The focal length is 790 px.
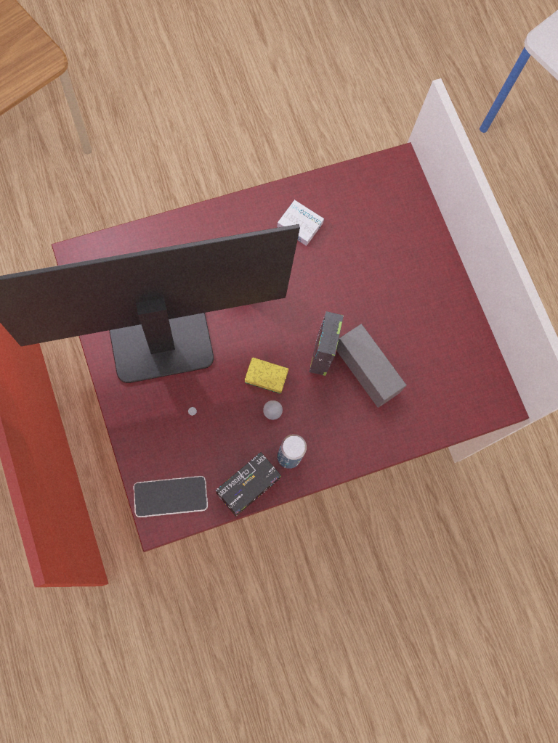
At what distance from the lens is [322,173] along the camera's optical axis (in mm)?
1940

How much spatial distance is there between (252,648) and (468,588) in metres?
0.654

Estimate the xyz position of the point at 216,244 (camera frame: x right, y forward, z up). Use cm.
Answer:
(-10.7, 135.4, 21.6)

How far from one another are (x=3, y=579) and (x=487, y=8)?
2.516 meters

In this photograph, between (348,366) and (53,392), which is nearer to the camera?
(348,366)

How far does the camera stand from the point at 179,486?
171.3cm

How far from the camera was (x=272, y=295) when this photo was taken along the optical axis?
1.663 metres

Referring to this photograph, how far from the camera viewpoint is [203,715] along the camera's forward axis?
2187 mm

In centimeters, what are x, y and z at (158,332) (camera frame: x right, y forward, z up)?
(-25.2, 164.9, 8.1)

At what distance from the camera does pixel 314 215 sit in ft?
6.170

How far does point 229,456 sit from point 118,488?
0.710 meters

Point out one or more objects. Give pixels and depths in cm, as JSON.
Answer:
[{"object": "ball", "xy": [272, 410], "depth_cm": 173.5}, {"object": "sponge", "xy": [266, 375], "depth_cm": 177.1}]

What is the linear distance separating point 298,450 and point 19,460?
56.1 centimetres

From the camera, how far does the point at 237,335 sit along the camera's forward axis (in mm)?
1818

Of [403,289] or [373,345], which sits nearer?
[373,345]

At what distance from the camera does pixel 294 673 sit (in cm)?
223.1

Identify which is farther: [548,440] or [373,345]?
[548,440]

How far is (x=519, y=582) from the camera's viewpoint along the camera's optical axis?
2.337m
